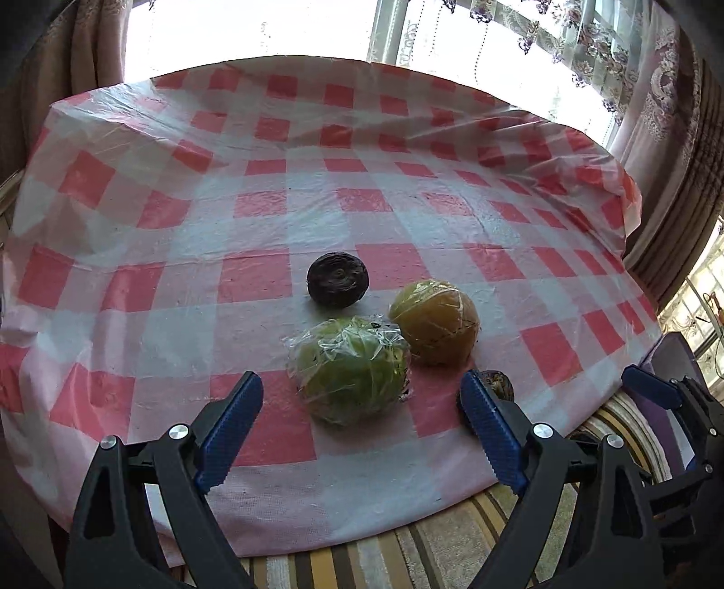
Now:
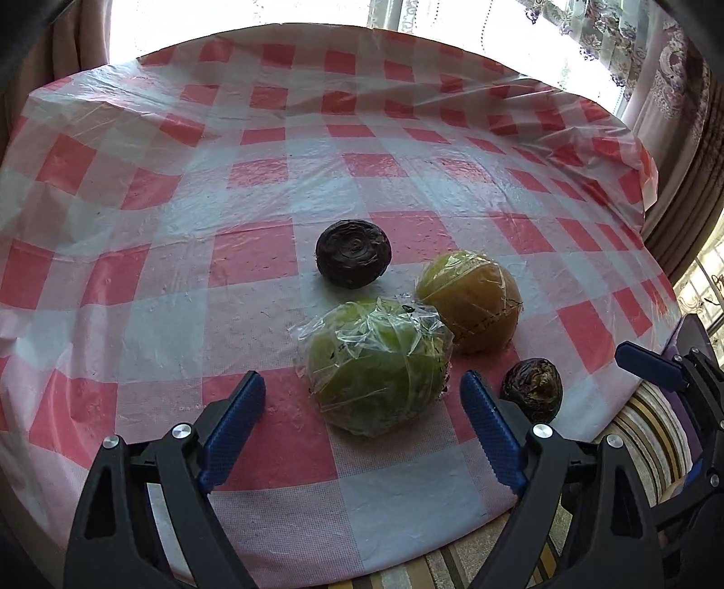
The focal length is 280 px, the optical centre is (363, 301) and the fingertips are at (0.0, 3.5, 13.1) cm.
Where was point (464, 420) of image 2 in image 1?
[426, 418]
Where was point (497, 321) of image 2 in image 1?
[454, 338]
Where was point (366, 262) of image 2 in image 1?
[347, 288]
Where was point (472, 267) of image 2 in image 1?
[434, 293]
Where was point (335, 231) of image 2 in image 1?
[323, 262]
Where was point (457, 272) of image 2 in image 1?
[421, 297]
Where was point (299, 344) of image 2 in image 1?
[290, 351]
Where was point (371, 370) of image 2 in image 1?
[343, 371]
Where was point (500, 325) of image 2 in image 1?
[457, 341]
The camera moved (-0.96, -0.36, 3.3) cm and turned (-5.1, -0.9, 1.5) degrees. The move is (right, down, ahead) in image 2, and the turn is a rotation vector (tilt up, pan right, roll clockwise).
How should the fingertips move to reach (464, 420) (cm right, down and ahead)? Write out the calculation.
In image 1: (426, 418)
Lens distortion: too large to triangulate
Depth ≈ 11.9 cm
Right of the camera ≈ 4.8 cm
Down from the camera ≈ 5.7 cm
From the fingertips = (right, down, depth) - fingertips = (4.8, 5.7, 11.9) - (0.0, 3.5, 13.1) = (4.8, 2.2, -1.2) cm
Between the fingers? maybe
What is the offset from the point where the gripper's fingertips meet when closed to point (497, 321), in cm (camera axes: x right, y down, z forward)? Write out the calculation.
In image 1: (454, 338)
Lens distortion: too large to triangulate
Depth ≈ 12.8 cm
Right of the camera ≈ 6.7 cm
Down from the camera ≈ 1.0 cm
From the fingertips = (right, down, depth) - fingertips = (6.7, 1.0, 12.8) - (0.0, 3.5, 13.1) = (6.7, -2.5, -0.3) cm
Between the fingers? no
